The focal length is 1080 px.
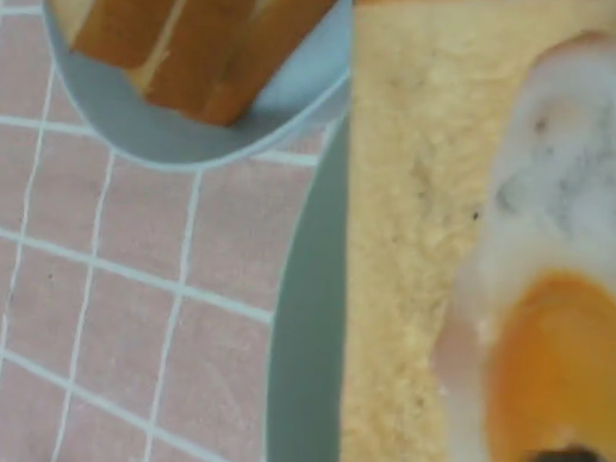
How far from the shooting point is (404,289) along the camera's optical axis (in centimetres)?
18.8

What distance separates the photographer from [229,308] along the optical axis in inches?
10.71

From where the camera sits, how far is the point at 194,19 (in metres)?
0.25

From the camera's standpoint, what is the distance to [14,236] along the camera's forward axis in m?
0.36

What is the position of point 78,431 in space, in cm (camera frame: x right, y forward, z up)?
(-6.8, 31.7, -6.0)

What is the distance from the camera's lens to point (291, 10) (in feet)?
0.82

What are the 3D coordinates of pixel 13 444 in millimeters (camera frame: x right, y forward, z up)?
(-95, 344, -69)

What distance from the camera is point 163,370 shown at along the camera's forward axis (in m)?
0.29

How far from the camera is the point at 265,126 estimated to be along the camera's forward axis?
0.841 feet

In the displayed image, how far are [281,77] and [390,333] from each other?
3.60 inches

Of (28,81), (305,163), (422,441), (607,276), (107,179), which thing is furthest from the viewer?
(28,81)

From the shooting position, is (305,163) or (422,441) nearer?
(422,441)

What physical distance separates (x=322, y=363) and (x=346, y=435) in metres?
0.03

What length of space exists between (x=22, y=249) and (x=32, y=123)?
1.69 inches

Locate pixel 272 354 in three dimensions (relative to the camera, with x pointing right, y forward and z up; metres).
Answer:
(-0.008, 0.229, -0.026)

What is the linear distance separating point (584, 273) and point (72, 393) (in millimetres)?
227

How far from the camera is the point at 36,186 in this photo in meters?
0.35

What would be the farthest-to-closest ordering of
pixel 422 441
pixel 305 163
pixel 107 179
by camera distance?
pixel 107 179, pixel 305 163, pixel 422 441

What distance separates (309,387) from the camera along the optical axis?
0.23 meters

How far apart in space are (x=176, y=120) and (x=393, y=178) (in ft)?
0.35

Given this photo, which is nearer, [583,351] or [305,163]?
[583,351]
